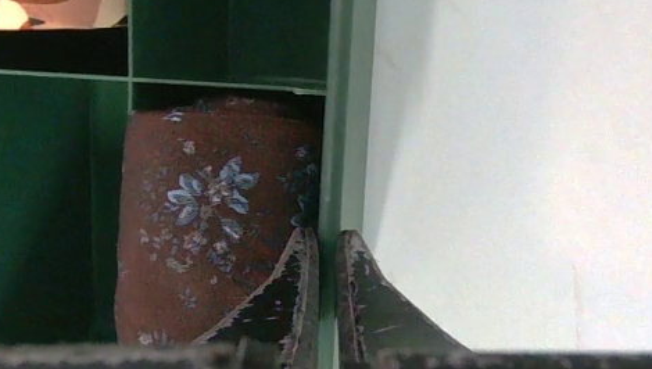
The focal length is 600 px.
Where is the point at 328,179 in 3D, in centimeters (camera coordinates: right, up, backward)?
(0.0, 0.1, -13.1)

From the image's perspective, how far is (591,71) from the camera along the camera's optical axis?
19.5 centimetres

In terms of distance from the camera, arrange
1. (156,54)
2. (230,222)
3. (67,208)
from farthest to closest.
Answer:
(67,208) → (156,54) → (230,222)

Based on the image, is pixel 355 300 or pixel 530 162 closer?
pixel 355 300

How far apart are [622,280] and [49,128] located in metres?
0.206

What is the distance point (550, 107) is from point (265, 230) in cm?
11.2

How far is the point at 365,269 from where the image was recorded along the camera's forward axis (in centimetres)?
11.5

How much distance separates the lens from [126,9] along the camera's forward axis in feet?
0.513

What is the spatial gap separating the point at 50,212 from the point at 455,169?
0.477ft

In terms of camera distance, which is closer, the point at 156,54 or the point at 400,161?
the point at 156,54

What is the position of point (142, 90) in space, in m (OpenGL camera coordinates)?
(-0.050, 0.025, -0.161)

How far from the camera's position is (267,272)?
0.472ft

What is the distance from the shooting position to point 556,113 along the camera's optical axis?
200mm

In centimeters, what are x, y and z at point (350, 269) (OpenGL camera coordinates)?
(0.5, -1.6, -11.4)

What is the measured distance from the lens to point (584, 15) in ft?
0.631

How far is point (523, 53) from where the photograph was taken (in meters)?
0.199

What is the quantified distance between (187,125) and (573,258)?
14.1 centimetres

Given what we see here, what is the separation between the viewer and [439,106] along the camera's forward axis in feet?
0.685

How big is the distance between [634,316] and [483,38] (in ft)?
0.359

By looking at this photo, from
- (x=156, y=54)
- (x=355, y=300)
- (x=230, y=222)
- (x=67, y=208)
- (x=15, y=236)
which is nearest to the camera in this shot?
(x=355, y=300)

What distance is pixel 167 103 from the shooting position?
6.60 inches

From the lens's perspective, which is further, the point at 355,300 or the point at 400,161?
the point at 400,161

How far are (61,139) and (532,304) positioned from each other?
0.179m
